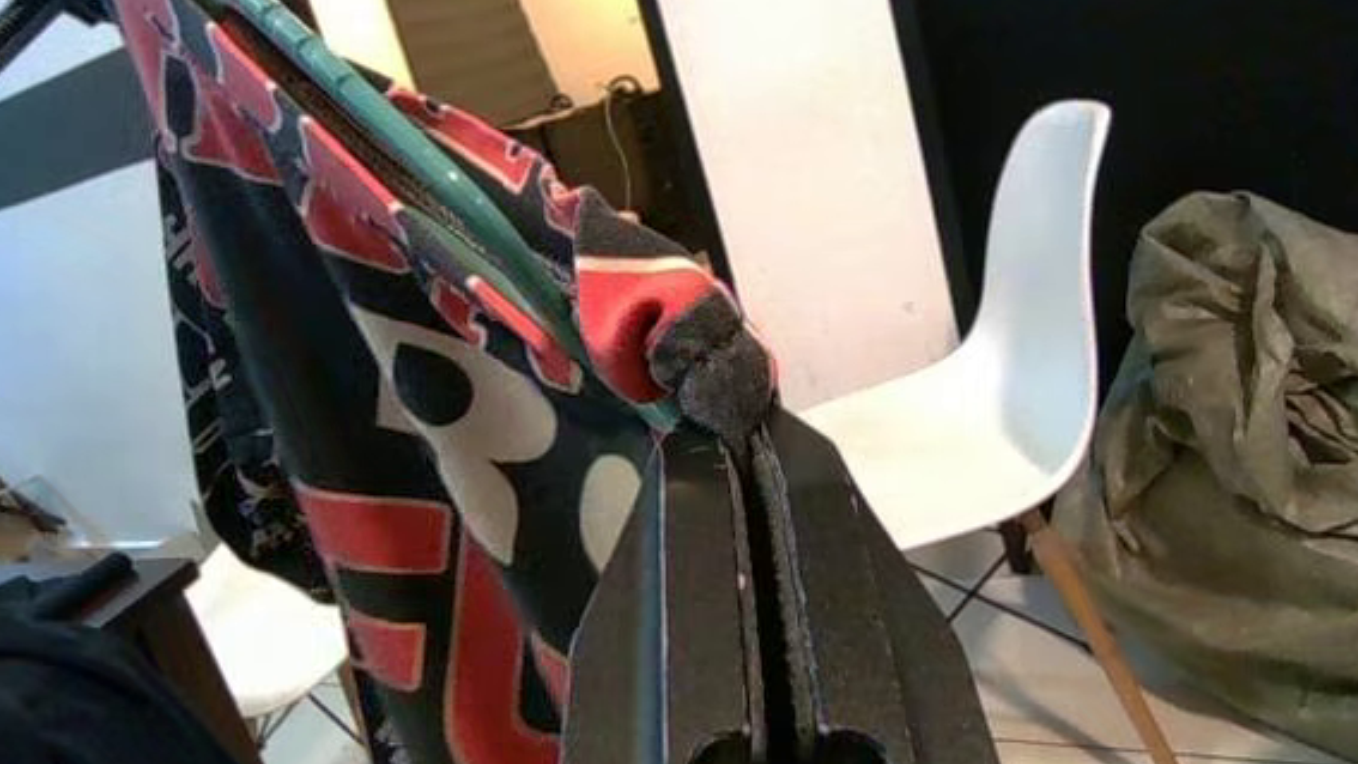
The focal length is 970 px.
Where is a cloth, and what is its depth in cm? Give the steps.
Position in the image: (1239, 513)
Endpoints: (1239, 195), (1239, 710)
Span in pixels = 710 - 195 = 515 px
Physical span ≈ 56.7 cm
Distance = focal length · physical span / span in pixels = 970 · 56.7 / 515 = 106.8 cm
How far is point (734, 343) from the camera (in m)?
0.096
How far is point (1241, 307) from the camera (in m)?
1.029
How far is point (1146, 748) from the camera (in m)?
1.036
